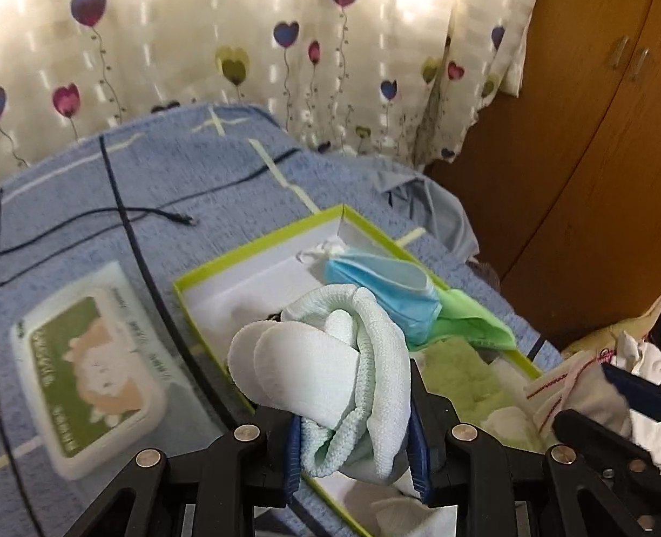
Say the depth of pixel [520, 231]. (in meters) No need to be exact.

The depth is 0.84 meters.

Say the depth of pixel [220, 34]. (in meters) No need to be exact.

The depth is 0.40 meters.

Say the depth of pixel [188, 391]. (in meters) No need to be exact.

The depth is 0.13 meters.

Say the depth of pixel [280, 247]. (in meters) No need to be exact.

The depth is 0.25 meters.

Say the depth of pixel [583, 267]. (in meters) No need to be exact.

The depth is 0.70 meters.

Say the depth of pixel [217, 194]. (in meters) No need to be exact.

The depth is 0.31 meters.

